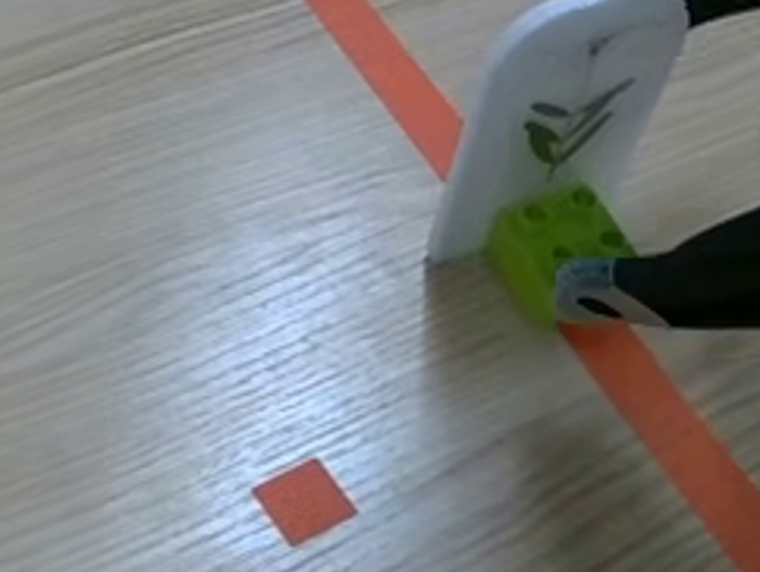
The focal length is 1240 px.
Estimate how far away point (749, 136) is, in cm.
40.0
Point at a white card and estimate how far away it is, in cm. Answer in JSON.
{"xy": [573, 117], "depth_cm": 32.8}
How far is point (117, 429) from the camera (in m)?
0.328
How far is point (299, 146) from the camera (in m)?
0.386
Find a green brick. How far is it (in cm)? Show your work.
Pixel: (563, 249)
Edges: (507, 285), (607, 210)
Apparent size = √((607 - 507)² + (285 - 210)²) = 125 px
Real size ≈ 3.6 cm
Depth = focal length · real size / apparent size = 1240 · 3.6 / 125 = 35.7 cm
